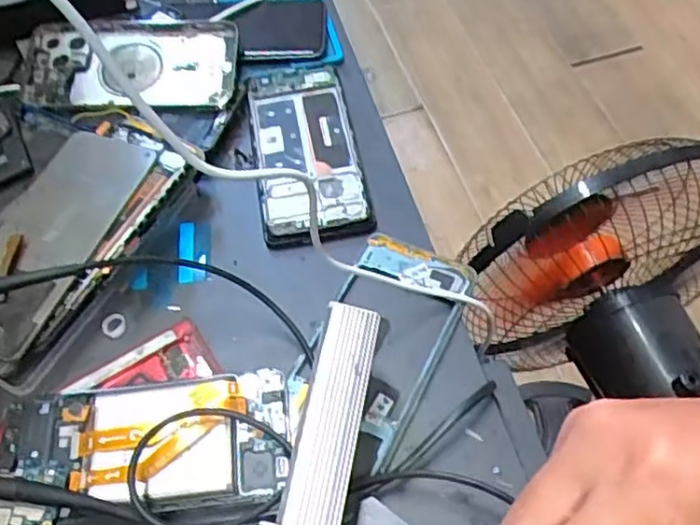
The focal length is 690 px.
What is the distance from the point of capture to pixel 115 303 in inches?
16.92

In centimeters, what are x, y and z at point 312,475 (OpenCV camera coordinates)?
(-1.7, 9.8, 31.8)

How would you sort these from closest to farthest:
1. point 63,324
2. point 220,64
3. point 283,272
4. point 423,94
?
point 63,324
point 283,272
point 220,64
point 423,94

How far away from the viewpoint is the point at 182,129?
49.3cm

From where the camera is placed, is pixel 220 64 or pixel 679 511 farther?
pixel 220 64

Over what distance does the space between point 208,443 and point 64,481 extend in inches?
2.91

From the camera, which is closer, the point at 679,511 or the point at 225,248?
the point at 679,511

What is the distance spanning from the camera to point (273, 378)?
382 mm

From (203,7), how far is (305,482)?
16.91 inches

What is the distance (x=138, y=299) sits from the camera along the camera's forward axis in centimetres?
43.5

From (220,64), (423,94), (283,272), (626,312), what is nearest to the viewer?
(283,272)

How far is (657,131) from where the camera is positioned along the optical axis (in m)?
1.551

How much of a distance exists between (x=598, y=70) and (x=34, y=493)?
152.9 centimetres

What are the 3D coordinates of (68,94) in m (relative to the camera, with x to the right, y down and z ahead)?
(-0.210, -0.125, 0.516)

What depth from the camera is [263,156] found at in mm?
489

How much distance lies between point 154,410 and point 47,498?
0.065m

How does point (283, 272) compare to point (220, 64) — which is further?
point (220, 64)

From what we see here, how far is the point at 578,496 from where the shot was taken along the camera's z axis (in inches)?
9.25

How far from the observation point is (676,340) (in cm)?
62.3

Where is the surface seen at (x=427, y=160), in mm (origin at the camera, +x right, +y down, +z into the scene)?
(169, -222, 1505)

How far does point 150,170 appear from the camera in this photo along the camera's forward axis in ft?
1.445

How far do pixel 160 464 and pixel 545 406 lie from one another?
0.886 meters

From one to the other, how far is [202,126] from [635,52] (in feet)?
4.601
